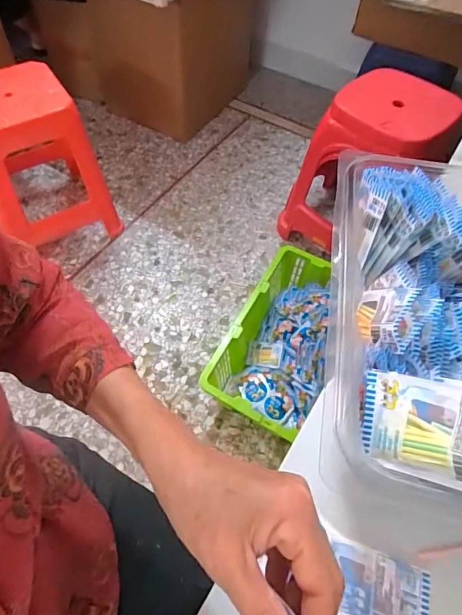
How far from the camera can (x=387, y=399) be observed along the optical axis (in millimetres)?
326

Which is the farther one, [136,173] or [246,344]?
[136,173]

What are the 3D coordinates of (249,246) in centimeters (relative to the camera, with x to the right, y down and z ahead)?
(5.9, -20.7, 137.7)

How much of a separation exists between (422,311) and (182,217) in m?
1.122

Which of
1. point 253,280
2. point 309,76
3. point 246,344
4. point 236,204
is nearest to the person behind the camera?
point 246,344

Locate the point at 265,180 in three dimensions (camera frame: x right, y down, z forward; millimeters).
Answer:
(121, -469, 1499)

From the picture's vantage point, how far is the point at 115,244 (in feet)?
4.396

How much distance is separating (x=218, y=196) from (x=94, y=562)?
47.79 inches

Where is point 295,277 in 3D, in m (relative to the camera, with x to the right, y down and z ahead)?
(0.181, -0.094, 1.223)

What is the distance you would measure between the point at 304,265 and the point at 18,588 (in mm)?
1003

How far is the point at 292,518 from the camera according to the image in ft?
0.776

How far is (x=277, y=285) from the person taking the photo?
1.271 m

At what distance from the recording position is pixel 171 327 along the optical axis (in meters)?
1.208

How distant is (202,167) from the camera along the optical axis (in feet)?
4.993

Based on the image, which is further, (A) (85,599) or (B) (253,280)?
(B) (253,280)

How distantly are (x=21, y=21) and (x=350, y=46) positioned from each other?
1388 mm

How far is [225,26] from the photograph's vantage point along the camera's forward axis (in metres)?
1.397

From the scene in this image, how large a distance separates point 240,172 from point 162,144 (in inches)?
13.07

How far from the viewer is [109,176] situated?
4.897 feet

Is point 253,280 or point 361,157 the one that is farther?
point 253,280

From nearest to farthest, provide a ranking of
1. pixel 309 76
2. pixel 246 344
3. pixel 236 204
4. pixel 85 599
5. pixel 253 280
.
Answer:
pixel 85 599 → pixel 246 344 → pixel 253 280 → pixel 236 204 → pixel 309 76

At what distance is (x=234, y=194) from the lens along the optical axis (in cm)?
148.6

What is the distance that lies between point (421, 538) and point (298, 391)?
2.190 feet
